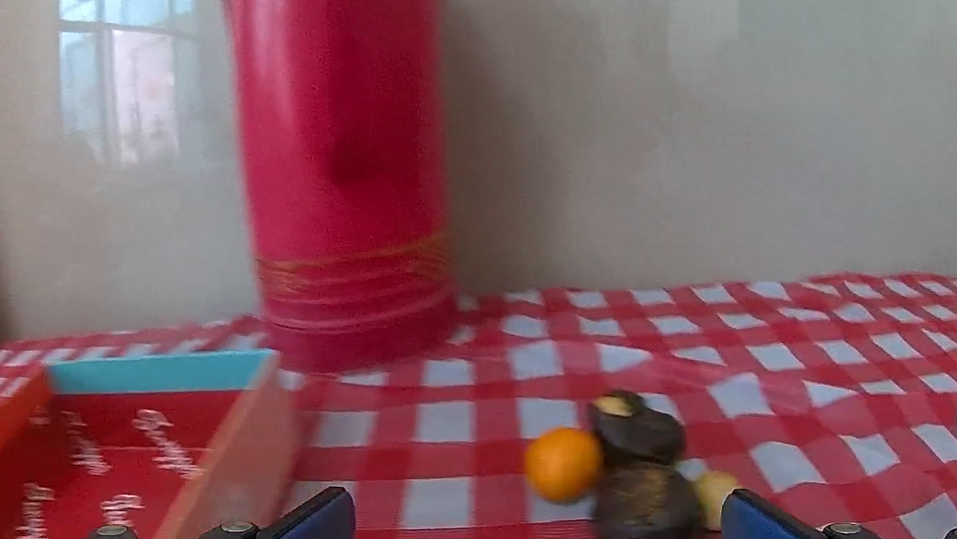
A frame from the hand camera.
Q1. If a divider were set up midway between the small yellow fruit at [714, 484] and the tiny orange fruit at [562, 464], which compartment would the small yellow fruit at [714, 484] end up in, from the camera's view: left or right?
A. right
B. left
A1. A

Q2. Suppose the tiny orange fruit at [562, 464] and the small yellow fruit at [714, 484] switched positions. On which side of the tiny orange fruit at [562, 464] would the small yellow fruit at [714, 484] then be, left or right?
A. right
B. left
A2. B

